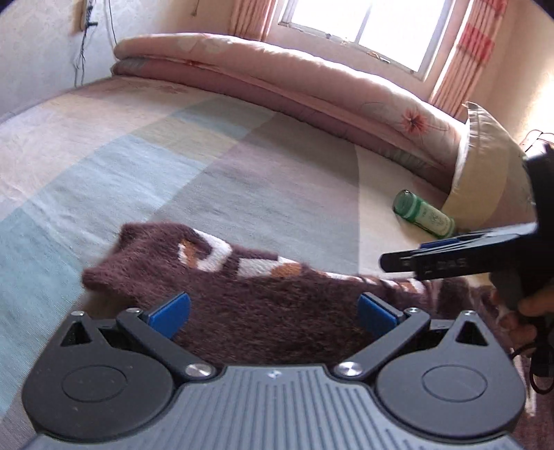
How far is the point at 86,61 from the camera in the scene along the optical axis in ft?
2.930

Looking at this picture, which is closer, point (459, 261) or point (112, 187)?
point (459, 261)

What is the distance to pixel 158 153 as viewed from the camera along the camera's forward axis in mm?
351

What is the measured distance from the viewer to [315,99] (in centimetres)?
61.7

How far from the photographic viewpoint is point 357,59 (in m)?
1.843

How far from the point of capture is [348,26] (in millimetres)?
1701

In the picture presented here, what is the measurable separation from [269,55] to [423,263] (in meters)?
0.658

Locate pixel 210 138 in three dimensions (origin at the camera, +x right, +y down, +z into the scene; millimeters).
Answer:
(-114, -166, 430)

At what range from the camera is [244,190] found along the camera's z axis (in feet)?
1.123

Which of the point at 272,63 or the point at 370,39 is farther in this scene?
the point at 370,39

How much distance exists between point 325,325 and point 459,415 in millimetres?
136

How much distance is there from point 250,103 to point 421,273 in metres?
0.643

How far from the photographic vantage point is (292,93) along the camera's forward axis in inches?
24.66

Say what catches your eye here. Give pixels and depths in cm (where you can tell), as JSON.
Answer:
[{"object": "pillow", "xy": [485, 166], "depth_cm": 42.3}, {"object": "sweater", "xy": [262, 311], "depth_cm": 17.1}, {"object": "window", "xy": [364, 24]}, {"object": "rolled pink quilt", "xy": [311, 82], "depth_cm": 58.6}, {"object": "bed", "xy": [242, 166], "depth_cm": 38.8}]

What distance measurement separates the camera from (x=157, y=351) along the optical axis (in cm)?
6.7

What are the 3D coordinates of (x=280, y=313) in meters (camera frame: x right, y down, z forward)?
(0.004, 0.057, 0.173)

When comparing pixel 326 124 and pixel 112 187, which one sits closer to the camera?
pixel 112 187

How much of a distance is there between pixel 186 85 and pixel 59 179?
571 millimetres
